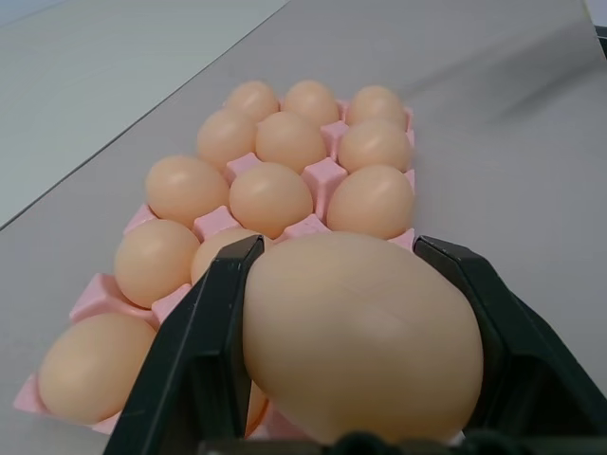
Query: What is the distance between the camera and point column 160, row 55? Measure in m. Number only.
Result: 0.402
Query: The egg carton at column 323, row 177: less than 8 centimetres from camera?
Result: no
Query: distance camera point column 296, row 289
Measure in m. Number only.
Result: 0.069
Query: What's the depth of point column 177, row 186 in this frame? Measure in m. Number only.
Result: 0.179
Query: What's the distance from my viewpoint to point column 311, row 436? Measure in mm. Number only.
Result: 69
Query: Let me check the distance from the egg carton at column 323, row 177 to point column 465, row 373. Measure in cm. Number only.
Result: 13.9
